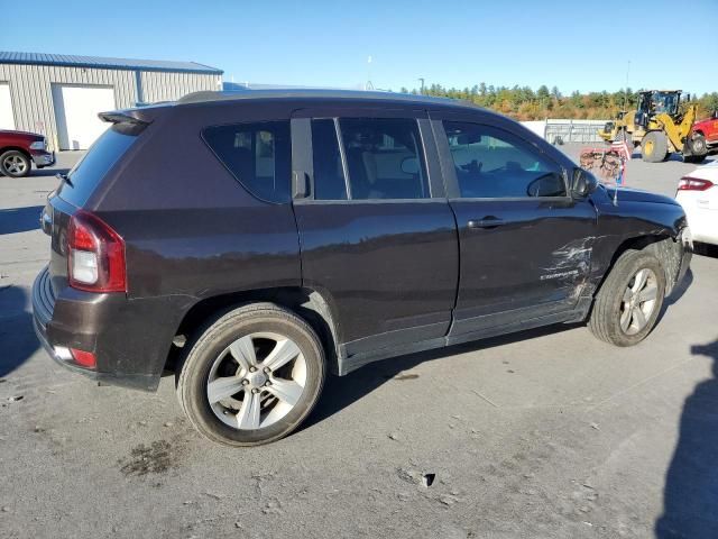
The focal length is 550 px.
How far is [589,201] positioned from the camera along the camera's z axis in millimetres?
3957

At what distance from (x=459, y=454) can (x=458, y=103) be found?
2.23 meters

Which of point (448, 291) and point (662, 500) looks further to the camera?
point (448, 291)

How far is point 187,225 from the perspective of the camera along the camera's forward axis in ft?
8.80

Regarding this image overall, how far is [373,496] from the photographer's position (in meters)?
2.67

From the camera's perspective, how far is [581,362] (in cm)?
420

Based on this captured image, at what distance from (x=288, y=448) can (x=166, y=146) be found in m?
1.74

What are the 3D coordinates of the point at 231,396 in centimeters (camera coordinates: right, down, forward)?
(-71, 71, 307)

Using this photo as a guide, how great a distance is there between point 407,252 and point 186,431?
5.43 ft

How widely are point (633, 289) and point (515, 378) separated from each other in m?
1.36

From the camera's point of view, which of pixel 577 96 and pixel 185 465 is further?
pixel 577 96

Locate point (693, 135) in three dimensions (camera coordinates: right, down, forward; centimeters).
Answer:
(1381, -553, 2270)

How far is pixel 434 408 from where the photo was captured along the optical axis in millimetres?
3502

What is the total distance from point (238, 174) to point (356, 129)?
0.77m

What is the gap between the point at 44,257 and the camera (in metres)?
6.91

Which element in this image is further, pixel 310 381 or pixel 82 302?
pixel 310 381

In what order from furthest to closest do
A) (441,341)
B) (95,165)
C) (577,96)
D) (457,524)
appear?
(577,96), (441,341), (95,165), (457,524)

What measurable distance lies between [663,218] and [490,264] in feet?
6.24

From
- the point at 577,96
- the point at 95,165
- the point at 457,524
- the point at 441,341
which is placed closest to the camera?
the point at 457,524

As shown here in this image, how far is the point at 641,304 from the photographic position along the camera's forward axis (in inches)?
179

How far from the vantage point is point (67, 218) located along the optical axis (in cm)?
272

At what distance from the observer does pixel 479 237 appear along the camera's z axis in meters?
3.44

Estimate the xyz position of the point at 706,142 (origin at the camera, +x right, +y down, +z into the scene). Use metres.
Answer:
(13.99, -5.13, 22.19)
